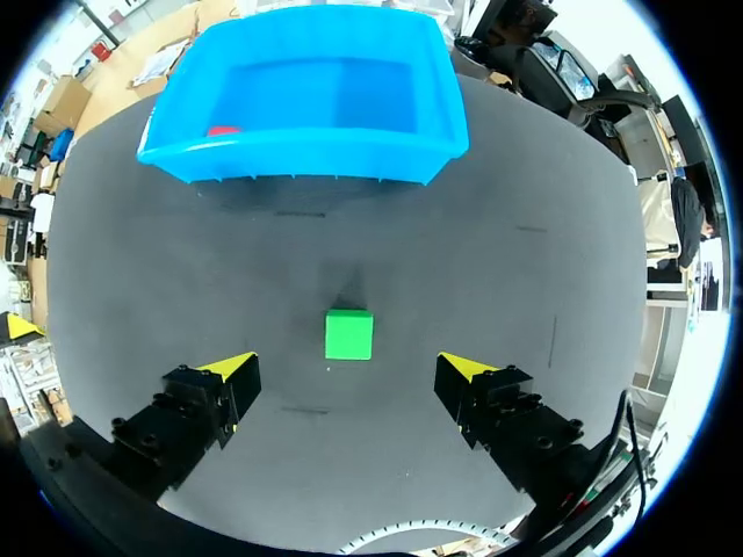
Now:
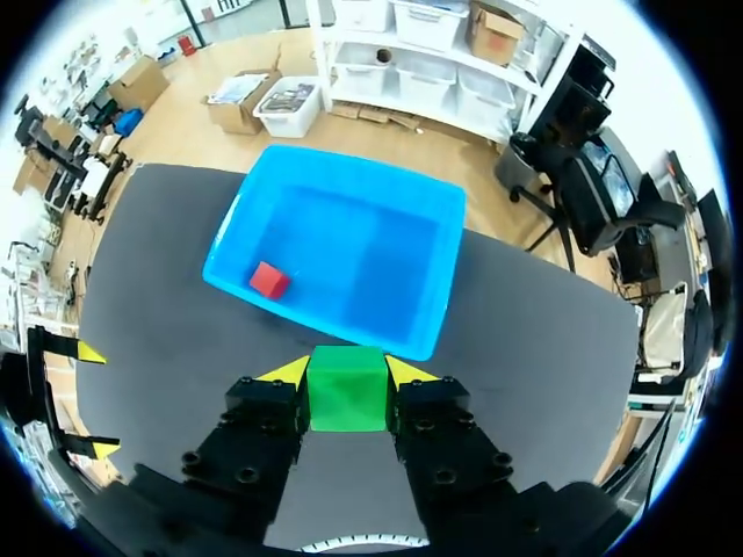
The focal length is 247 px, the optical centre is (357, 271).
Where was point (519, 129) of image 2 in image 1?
[462, 34]
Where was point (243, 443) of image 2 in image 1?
on the gripper
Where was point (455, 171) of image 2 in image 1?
hidden
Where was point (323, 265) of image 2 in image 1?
[287, 120]
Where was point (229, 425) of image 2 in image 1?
on the gripper
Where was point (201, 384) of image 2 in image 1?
[169, 331]
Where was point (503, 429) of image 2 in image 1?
[554, 283]
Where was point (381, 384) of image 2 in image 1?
moved
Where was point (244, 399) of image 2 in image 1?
on the gripper
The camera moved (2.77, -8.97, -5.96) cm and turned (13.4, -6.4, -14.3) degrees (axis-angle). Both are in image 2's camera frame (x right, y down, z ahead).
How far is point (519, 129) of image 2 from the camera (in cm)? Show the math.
Same point in image 1: (462, 34)
Lens distortion: too large to triangulate
Depth ~ 92.7 cm
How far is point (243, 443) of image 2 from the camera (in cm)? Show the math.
Same point in image 1: it moves with the camera, so can't triangulate
Depth ~ 5.5 cm
